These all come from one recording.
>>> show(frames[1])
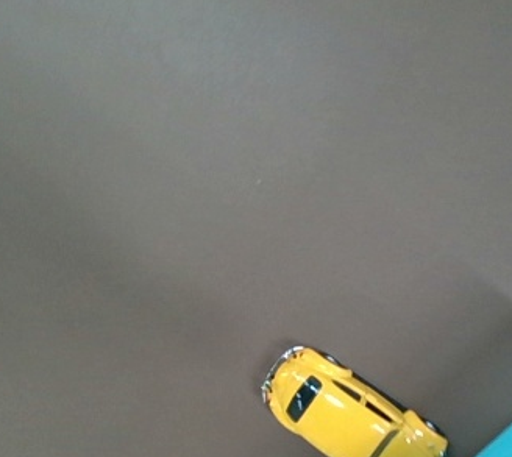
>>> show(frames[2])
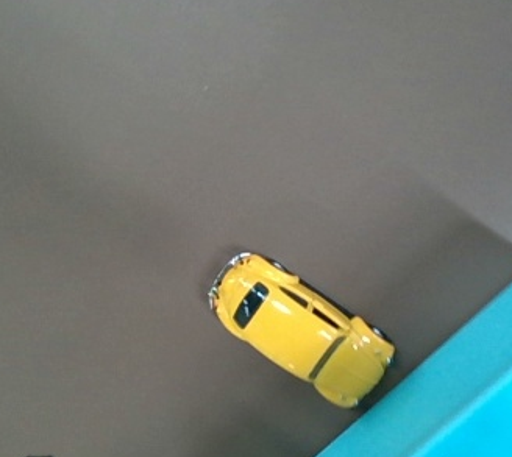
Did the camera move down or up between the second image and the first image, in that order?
Up.
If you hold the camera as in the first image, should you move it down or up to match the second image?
Down.
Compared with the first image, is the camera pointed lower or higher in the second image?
Lower.
